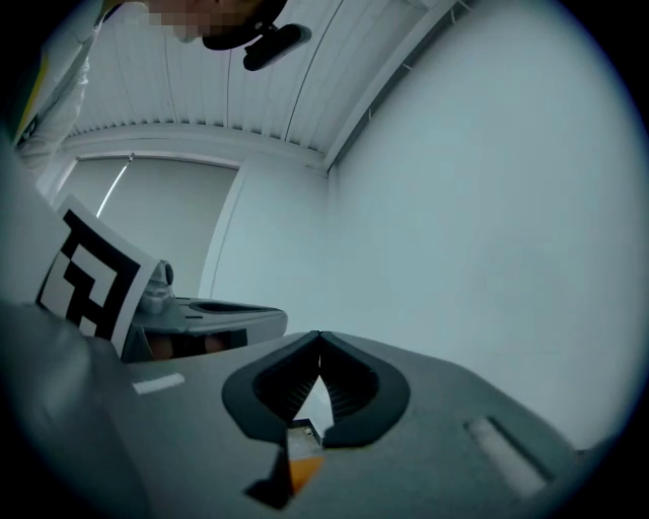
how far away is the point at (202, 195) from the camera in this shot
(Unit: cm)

122.7 cm.

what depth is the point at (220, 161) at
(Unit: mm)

It's 1338 mm away.

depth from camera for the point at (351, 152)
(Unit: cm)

The depth is 142.7 cm.

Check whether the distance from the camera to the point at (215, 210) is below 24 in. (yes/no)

no

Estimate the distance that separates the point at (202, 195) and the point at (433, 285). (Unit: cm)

Roughly 192.8 cm.

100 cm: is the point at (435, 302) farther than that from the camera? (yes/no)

no

